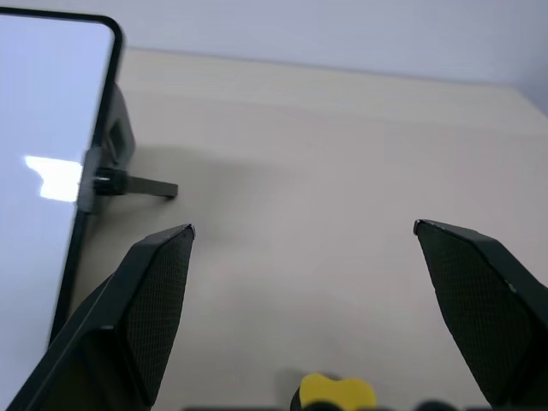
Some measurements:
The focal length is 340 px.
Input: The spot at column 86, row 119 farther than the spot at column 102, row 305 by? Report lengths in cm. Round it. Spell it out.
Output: Twelve centimetres
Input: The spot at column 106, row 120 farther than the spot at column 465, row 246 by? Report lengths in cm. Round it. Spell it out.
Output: Ten centimetres
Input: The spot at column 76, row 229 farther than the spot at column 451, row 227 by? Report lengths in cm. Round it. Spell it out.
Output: Eight centimetres
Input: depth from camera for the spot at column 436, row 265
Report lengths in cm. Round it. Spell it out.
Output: Nine centimetres
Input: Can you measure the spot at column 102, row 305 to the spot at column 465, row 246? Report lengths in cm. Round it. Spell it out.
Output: Eight centimetres
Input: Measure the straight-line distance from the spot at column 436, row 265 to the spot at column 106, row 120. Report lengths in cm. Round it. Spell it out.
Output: Seventeen centimetres
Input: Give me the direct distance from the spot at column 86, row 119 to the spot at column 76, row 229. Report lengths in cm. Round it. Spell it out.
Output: Six centimetres
